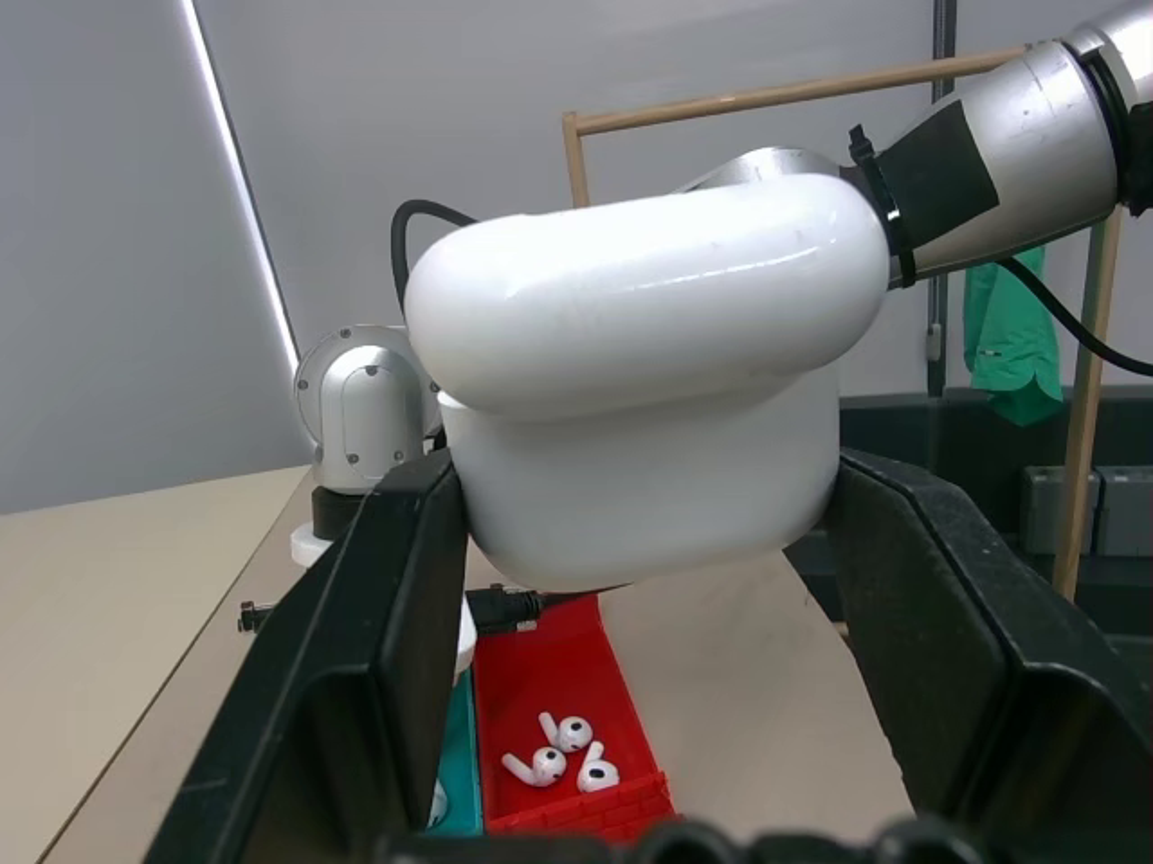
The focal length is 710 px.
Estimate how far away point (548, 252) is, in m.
0.071
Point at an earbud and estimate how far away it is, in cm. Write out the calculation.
Location: (550, 764)
Edge pixels: (510, 772), (565, 763)
Size in pixels = √((565 − 510)² + (772 − 763)²) = 56 px
Physical size ≈ 2.4 cm
Distance from the camera = focal length × physical size ÷ size in pixels = 710 × 2.4 ÷ 56 = 30.4 cm
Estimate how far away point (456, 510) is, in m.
0.094
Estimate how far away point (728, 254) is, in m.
0.071
